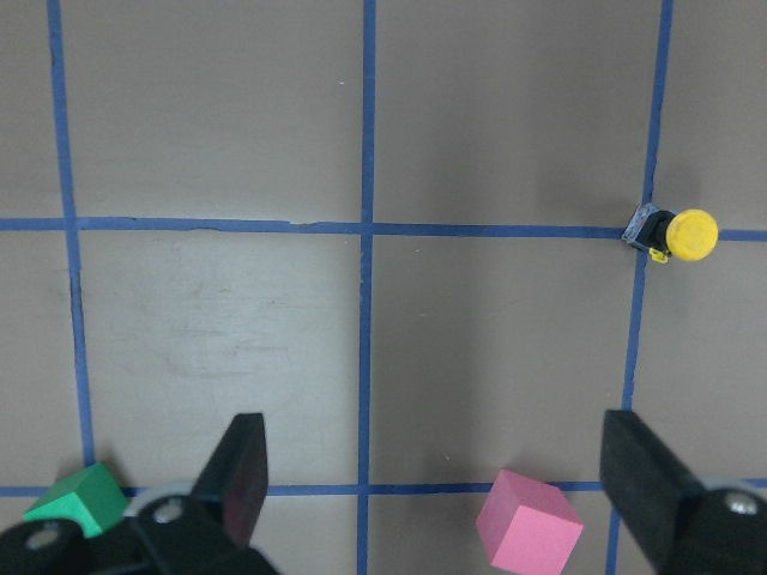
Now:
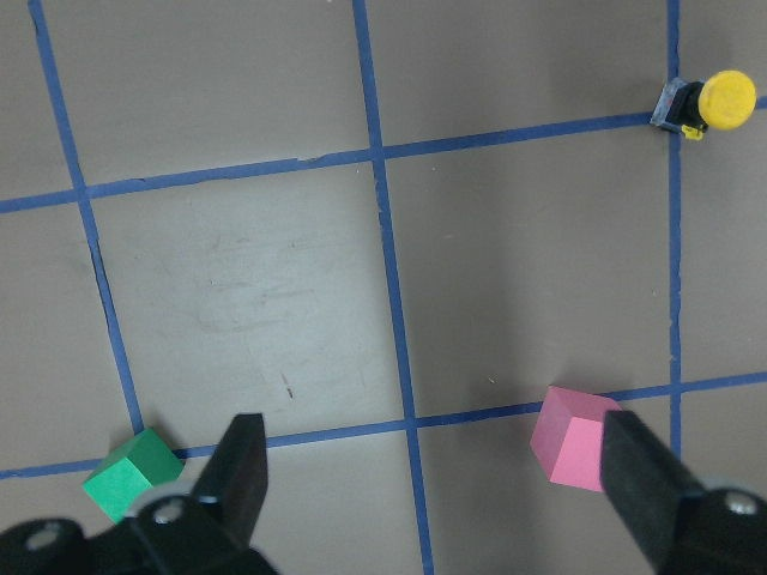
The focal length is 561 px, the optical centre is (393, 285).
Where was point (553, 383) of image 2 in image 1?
[504, 467]
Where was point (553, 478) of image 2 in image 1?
[494, 562]
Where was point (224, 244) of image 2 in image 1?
[205, 293]
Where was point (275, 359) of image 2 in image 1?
[237, 410]
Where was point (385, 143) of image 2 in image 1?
[375, 219]
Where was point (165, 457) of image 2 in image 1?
[113, 493]
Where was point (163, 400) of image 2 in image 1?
[118, 436]
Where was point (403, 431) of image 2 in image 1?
[354, 496]
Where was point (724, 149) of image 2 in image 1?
[686, 270]
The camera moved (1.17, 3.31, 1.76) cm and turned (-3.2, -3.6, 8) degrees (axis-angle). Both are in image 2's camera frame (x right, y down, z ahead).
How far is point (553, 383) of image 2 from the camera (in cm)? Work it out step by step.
Match in image 1: (504, 467)
Lens distortion: small
Without the rotation = (504, 467) rotated by (3.2, 3.6, -8) degrees = (561, 416)
Shift in y = 416 - 383 = 33 px
Pixels from centre = 416 - 285 = 131 px
Depth = (focal length · move down - pixels from centre · move ahead) / shift = (561 · 3.31 - 131 · 1.76) / 33 = (1856.91 - 230.56) / 33 = 1626.35 / 33 = 49.3 cm
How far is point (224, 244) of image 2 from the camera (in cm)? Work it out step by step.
Match in image 1: (205, 293)
Lens distortion: small
Without the rotation = (205, 293) rotated by (3.2, 3.6, -8) degrees = (244, 285)
Shift in y = 285 - 244 = 41 px
Pixels from centre = 285 - 285 = 0 px
Depth = (focal length · move down - pixels from centre · move ahead) / shift = (561 · 3.31 - 0 · 1.76) / 41 = (1856.91 - 0) / 41 = 1856.91 / 41 = 45.3 cm
